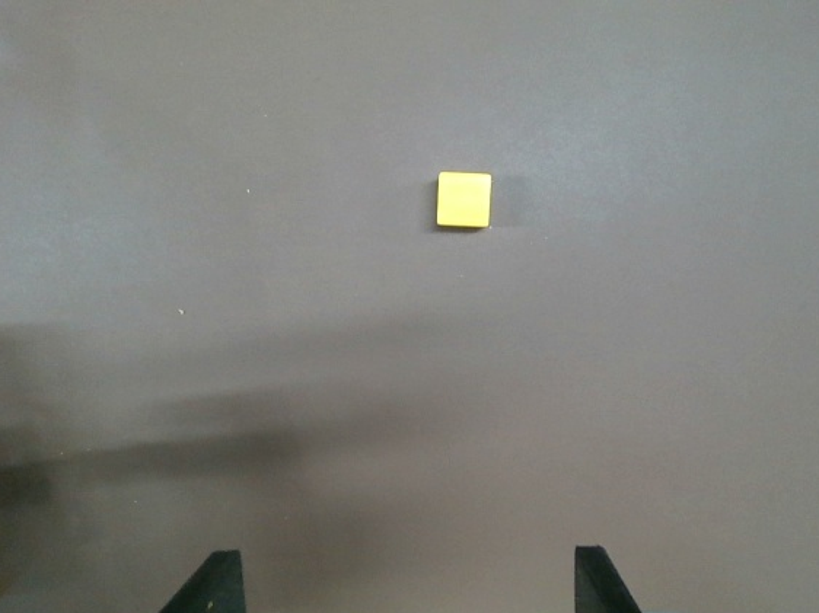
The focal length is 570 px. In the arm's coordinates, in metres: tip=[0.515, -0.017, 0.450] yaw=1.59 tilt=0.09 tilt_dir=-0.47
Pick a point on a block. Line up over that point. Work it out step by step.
Block: pixel (464, 192)
Going straight down, the gripper lands at: (450, 324)
Offset right in the image ~ 0.017 m
Offset up in the image ~ 0.135 m
Image right, in the arm's axes = (cos(yaw), sin(yaw)) = (cos(1.59), sin(1.59)) = (-0.019, 1.000)
Image up, in the arm's axes = (-sin(yaw), cos(yaw)) = (-1.000, -0.019)
Move = offset right * image right + offset up * image up = 0.017 * (-0.019, 1.000) + 0.135 * (-1.000, -0.019) = (-0.135, 0.014) m
Goal = tip + move = (0.515, -0.017) + (-0.135, 0.014) = (0.380, -0.003) m
Length of the move = sqrt((-0.135)**2 + 0.014**2) = 0.136 m
Lined up already (within 0.02 m)? 0.136 >= 0.02, so no
